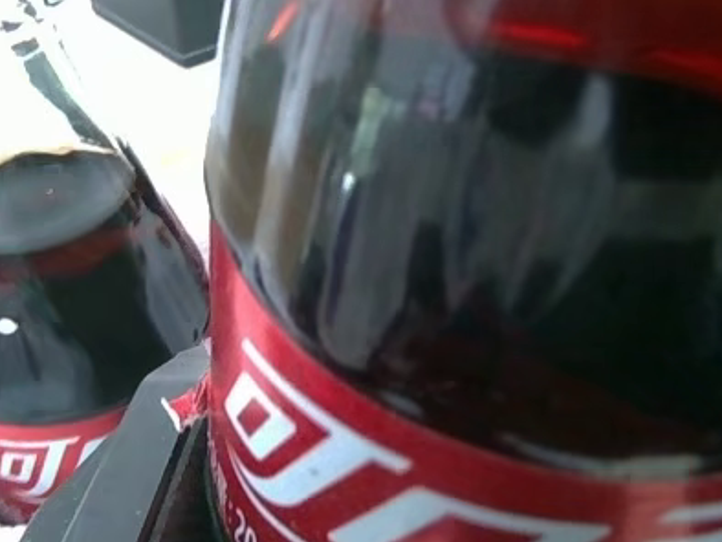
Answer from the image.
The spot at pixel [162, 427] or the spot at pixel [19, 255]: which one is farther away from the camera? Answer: That's the spot at pixel [19, 255].
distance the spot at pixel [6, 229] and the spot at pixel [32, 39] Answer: Roughly 1.2 inches.
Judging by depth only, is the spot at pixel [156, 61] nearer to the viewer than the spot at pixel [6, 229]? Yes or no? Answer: No.
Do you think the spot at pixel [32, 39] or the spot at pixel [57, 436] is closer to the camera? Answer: I'd say the spot at pixel [32, 39].
